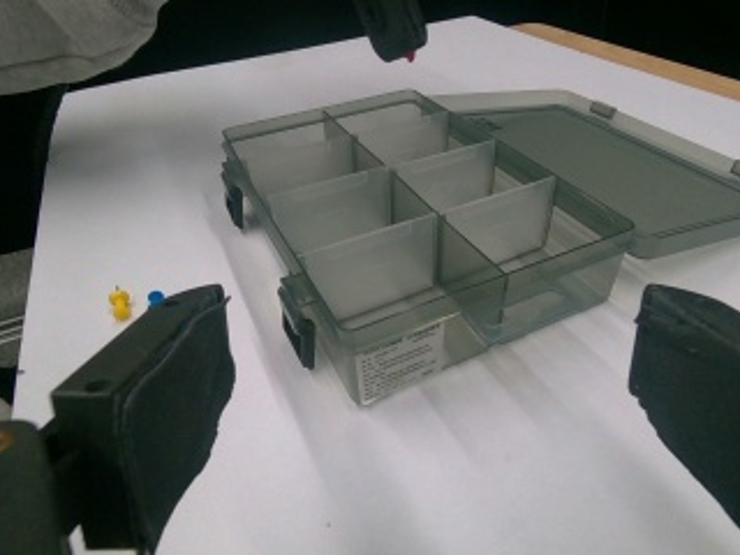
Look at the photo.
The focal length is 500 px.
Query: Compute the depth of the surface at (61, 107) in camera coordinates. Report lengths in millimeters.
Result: 472 millimeters
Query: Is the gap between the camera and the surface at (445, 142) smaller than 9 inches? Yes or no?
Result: no
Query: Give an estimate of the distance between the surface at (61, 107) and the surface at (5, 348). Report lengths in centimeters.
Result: 96.9 centimeters
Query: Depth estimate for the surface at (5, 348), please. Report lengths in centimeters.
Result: 119.1 centimeters
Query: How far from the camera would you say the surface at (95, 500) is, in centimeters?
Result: 6.3 centimeters
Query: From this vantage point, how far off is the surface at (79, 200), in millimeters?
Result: 334 millimeters
